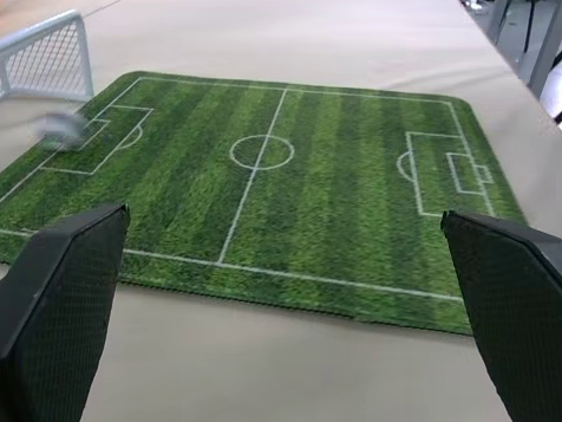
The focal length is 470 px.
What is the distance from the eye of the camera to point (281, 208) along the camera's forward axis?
19.6 cm

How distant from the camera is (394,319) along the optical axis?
0.148m

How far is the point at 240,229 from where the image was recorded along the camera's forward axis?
0.184 meters

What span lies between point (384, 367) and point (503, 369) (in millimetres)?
57

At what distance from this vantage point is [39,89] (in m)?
0.294

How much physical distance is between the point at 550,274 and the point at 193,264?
4.72 inches

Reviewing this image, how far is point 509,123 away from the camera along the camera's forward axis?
0.889 feet

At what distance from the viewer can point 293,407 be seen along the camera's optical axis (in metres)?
0.125

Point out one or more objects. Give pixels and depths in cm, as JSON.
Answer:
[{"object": "soccer ball", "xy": [64, 129], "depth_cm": 23.7}]

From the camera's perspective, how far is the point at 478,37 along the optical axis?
0.417 meters

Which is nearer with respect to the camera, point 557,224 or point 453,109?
point 557,224

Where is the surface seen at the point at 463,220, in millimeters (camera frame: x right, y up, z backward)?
(38, -2, -100)

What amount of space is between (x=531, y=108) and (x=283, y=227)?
199 millimetres

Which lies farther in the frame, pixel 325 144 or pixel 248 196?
pixel 325 144

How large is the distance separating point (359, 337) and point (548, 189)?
12.8 centimetres

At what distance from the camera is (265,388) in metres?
0.129

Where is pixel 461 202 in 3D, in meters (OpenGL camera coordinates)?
(0.077, 0.004, -0.203)
